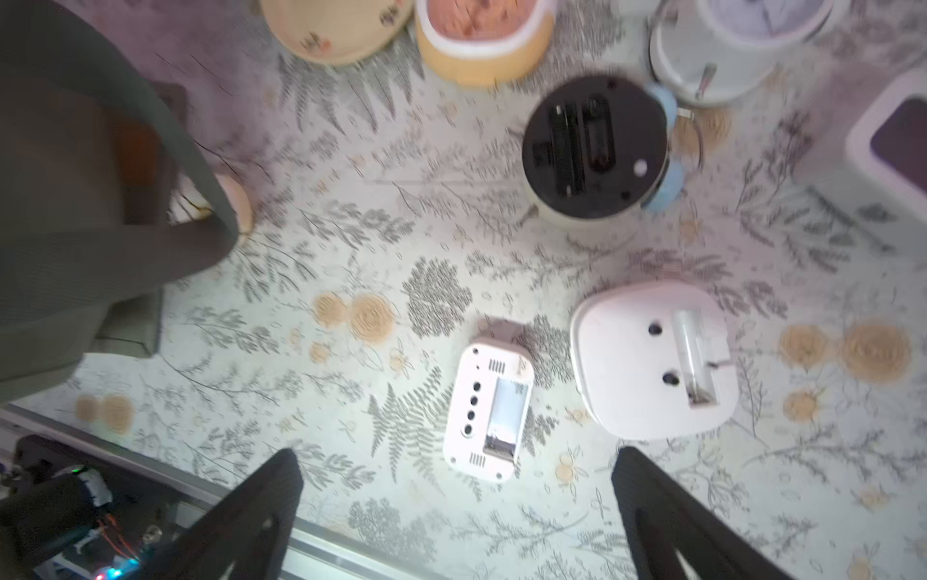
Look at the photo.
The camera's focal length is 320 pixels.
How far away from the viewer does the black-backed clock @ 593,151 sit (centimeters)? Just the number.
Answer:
20.1
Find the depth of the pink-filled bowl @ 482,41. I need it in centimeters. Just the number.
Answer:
23.1
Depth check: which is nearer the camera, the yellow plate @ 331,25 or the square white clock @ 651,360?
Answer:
square white clock
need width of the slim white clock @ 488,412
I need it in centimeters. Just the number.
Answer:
5.7
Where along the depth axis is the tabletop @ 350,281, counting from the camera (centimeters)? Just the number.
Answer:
28.5
